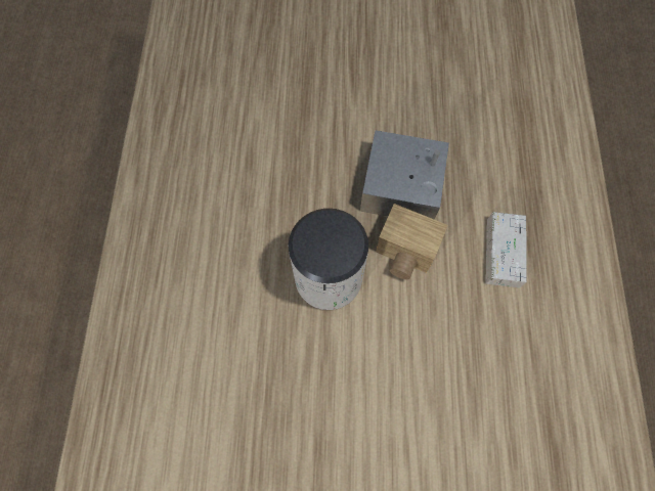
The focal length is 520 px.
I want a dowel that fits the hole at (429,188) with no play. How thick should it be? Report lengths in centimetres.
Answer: 1.8
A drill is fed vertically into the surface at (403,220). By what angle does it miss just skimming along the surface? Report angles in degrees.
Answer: 90
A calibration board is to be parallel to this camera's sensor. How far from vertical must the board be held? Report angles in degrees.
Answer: 69
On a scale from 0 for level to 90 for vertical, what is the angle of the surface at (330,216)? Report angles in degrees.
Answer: 1
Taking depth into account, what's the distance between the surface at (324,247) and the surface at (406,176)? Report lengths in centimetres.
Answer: 15.2
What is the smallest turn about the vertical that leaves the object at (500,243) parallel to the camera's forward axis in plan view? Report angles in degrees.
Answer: 8
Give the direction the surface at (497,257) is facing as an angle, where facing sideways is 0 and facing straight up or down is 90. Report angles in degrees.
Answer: 88
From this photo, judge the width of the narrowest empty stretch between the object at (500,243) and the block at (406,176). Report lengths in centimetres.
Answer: 6.1
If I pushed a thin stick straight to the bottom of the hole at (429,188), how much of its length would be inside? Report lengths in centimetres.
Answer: 0.5
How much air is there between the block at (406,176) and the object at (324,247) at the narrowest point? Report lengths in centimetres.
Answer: 5.2
